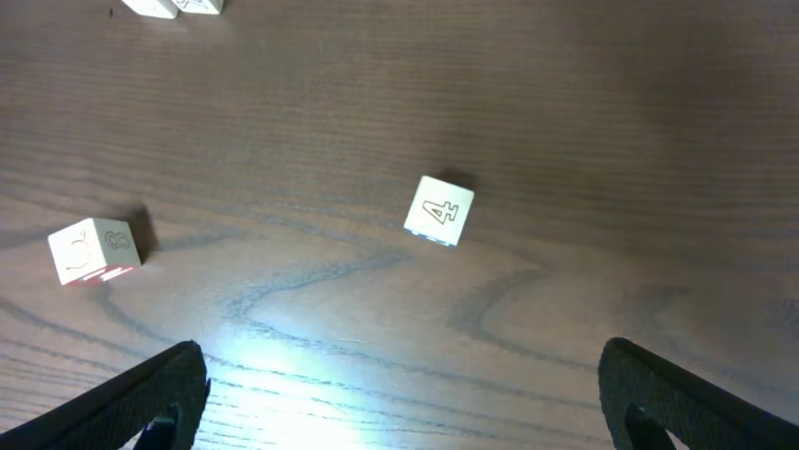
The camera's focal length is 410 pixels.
Is the block at pixel (93, 248) left or right of the robot hand?
A: left
B: right
A: left
What advance is still needed to bring the fingertips level with the block at pixel (93, 248)?
A: 25 millimeters
B: 44 millimeters
C: 75 millimeters
D: 130 millimeters
D: 130 millimeters
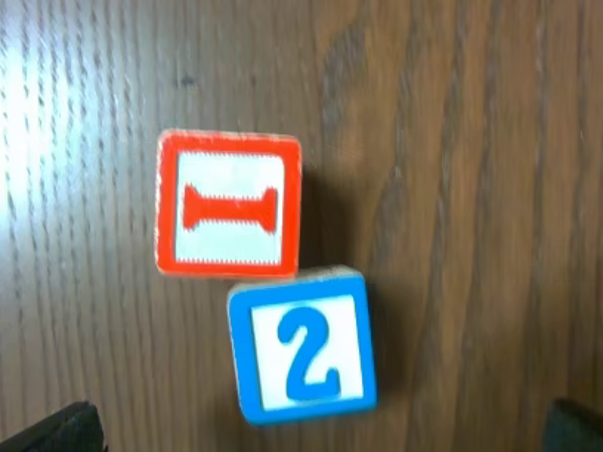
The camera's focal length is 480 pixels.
What advance is still needed to bring the fingertips level with the block at pixel (299, 318)?
A: 32 millimeters
B: 16 millimeters
B: 16 millimeters
